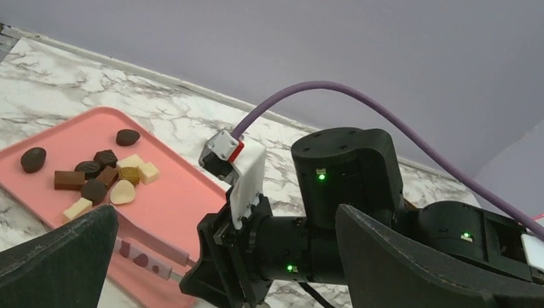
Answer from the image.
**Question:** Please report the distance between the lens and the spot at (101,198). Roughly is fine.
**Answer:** about 18 in

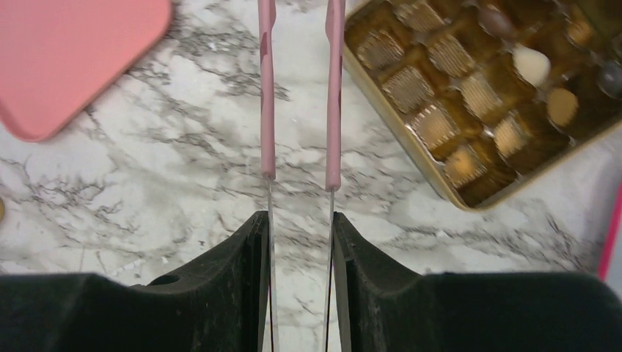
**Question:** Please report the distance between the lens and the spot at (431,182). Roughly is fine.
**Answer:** about 11 in

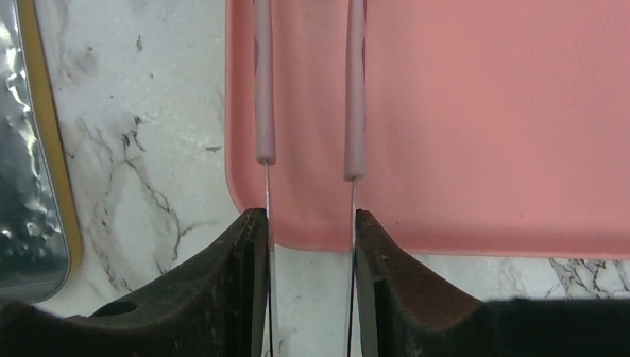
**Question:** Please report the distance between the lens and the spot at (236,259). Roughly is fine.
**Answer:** about 4 in

